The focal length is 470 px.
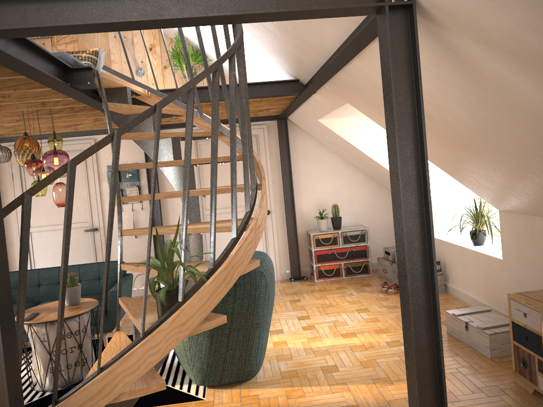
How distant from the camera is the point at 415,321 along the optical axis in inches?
86.3

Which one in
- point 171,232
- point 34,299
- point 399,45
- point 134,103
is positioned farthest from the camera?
point 34,299

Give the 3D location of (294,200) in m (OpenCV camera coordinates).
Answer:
(0.33, 0.25, 6.80)

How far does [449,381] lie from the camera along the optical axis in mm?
3430

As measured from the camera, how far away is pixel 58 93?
3.76 metres

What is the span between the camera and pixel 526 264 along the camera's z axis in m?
4.05

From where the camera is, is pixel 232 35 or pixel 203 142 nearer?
pixel 232 35

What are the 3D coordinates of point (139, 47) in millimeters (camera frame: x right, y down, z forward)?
(-1869, -1924, 6638)

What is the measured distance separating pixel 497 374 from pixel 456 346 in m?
0.58

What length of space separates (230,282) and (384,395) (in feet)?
5.15

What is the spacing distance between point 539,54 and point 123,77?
3427mm

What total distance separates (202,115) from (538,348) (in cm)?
305

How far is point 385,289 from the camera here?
5.77 metres

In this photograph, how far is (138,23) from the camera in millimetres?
2014

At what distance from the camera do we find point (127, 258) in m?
6.75

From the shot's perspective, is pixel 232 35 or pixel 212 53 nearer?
pixel 232 35

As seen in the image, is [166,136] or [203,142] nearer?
[166,136]

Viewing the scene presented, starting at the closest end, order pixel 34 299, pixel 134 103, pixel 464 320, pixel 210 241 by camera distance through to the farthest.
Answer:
1. pixel 210 241
2. pixel 464 320
3. pixel 134 103
4. pixel 34 299

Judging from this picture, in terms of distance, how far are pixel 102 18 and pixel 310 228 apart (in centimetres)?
531

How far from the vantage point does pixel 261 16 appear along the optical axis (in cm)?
207

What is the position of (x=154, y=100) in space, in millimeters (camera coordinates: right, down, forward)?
(-1087, -765, 4348)

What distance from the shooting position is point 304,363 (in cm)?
398

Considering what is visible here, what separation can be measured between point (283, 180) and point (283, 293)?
1.61 metres
